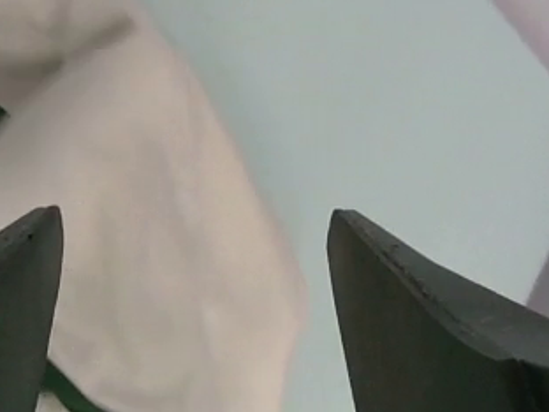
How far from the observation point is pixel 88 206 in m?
0.337

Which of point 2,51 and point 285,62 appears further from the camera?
point 285,62

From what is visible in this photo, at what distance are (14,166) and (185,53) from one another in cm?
13.7

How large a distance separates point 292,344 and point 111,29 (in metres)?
0.209

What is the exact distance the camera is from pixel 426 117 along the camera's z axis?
0.520 m

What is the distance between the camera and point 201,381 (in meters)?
0.384

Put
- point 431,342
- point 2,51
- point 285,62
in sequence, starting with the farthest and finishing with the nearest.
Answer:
point 285,62 > point 2,51 > point 431,342

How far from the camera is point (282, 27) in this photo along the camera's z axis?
44.5 centimetres

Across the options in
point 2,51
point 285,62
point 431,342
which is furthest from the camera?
point 285,62

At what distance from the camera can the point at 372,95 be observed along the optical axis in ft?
1.606

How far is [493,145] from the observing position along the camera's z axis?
562 millimetres

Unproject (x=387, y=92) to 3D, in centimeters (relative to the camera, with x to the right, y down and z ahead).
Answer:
(7.9, -8.2, 49.8)

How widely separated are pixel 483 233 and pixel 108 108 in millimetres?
335

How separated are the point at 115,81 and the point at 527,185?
0.378 m

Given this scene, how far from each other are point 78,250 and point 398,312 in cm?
26.1

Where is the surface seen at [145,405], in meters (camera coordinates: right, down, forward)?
(-0.071, 0.107, 0.374)

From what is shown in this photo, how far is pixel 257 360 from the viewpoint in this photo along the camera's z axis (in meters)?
0.399

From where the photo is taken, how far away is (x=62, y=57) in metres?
0.354

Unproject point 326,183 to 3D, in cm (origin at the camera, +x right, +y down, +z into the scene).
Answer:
(3.3, -1.6, 46.7)

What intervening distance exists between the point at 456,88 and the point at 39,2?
0.325 meters

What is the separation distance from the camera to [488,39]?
0.555 m

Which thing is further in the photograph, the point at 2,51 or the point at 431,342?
the point at 2,51
